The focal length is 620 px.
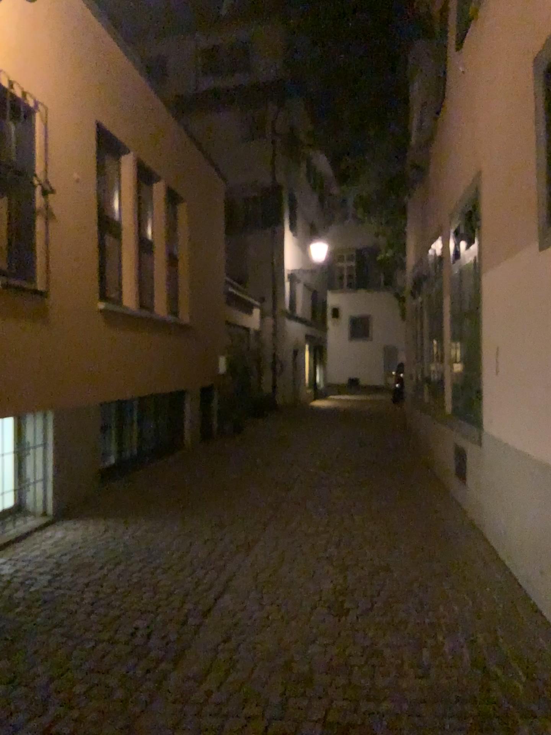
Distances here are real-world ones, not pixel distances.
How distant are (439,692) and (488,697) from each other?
8.1 inches

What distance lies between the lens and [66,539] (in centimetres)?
490

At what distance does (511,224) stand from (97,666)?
12.0 feet

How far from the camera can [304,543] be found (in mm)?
4941

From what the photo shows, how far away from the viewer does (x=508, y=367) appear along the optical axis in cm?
439

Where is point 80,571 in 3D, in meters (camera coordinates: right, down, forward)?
(-1.34, 1.47, 4.28)

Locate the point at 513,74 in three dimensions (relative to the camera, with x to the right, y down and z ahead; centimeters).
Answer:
(153, -182, 394)

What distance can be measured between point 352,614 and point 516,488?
1468 mm

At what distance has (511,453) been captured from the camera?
14.2 ft

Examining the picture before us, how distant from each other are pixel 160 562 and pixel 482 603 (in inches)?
87.7

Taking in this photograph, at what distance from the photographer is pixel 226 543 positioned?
4.98 metres

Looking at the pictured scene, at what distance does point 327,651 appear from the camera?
3166 mm

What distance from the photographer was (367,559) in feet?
14.7

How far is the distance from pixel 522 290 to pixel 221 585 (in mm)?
2810

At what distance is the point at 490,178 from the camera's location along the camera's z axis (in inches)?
171

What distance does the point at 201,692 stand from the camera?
9.33ft

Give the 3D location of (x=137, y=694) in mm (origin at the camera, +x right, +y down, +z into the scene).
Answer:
(-627, 1538, 2834)
